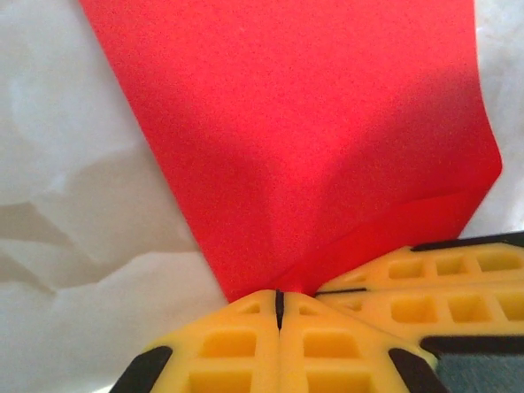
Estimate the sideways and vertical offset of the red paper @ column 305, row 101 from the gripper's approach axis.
1 centimeter to the right, 5 centimeters up
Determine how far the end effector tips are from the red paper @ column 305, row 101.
About 6 centimeters
